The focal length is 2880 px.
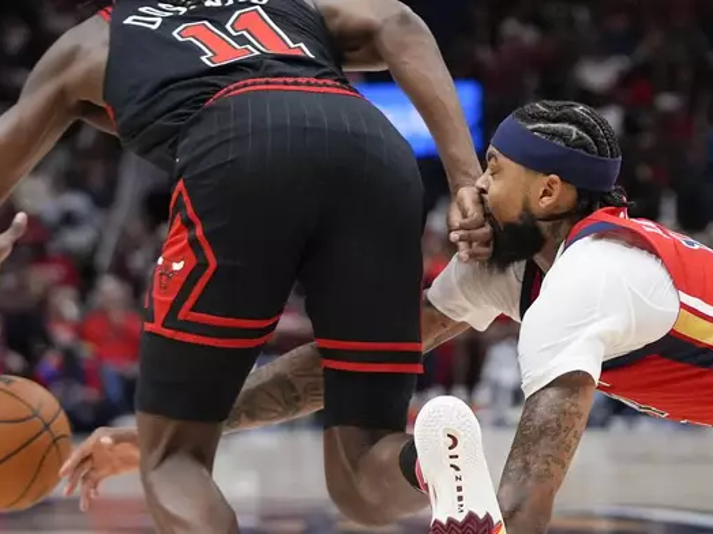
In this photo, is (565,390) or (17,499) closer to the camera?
(565,390)

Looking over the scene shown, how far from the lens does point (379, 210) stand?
742 cm

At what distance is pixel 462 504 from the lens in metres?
5.99

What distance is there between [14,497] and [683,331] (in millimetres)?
3163

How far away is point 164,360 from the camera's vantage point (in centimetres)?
735

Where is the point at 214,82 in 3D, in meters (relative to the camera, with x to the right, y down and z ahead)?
(-0.37, -0.49, 7.59)

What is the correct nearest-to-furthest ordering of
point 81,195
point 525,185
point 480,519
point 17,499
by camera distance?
point 480,519 < point 525,185 < point 17,499 < point 81,195

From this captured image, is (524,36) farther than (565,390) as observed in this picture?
Yes

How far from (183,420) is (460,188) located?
3.19 feet

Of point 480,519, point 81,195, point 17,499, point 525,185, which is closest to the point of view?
point 480,519

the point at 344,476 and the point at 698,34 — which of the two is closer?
the point at 344,476

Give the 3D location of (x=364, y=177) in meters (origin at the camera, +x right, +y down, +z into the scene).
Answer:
(0.02, -0.23, 7.37)

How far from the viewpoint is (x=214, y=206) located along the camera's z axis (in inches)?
284

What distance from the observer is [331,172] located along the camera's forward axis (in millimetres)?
7277

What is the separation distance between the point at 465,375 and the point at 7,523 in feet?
30.5

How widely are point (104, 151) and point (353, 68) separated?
21.3 m

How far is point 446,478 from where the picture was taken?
612 centimetres

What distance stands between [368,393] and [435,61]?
1.00 m

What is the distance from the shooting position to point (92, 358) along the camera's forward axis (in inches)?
886

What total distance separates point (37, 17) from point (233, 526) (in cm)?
2563

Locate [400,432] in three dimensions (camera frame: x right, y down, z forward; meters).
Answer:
(0.12, 0.44, 7.66)

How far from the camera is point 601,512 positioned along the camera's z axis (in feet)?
47.1

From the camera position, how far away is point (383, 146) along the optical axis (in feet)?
24.6
